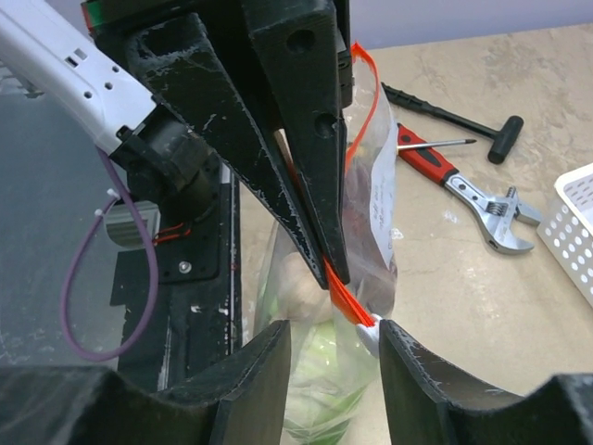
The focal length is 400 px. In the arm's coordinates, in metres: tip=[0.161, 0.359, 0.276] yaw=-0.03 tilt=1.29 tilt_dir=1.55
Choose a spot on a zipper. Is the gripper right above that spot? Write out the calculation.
Zipper: pixel (343, 292)
Going straight down, the gripper lands at: (342, 390)
Offset right in the picture ≈ 0.003 m
Offset up in the picture ≈ 0.019 m
Picture right, in the arm's axes = (cos(yaw), sin(yaw)) = (cos(-0.03), sin(-0.03)) = (1.000, -0.030)
Picture up, in the arm's axes = (-sin(yaw), cos(yaw)) = (0.030, 1.000)
Move = offset right * picture right + offset up * picture up = 0.003 * (1.000, -0.030) + 0.019 * (0.030, 1.000) = (0.004, 0.019) m
Goal = tip + move = (0.161, 0.359) + (0.004, 0.019) = (0.165, 0.378) m
Length of the move = sqrt(0.004^2 + 0.019^2) = 0.019 m
Lined up (within 0.02 m)? 0.019 < 0.02, so yes
